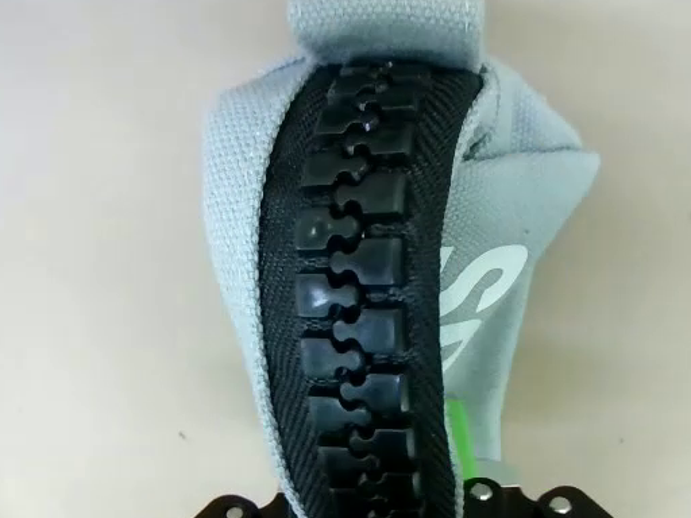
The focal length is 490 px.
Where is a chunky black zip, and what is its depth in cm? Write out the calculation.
Position in the image: (361, 163)
Endpoints: (264, 329), (437, 337)
Size in the image = sqrt((437 - 264)**2 + (337 - 329)**2) = 173 px
True size ~ 2.4 cm
Distance from the camera = focal length * true size / size in the image = 490 * 2.4 / 173 = 6.8 cm
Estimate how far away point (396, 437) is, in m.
0.068
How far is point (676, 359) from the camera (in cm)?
14.9
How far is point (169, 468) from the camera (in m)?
0.185
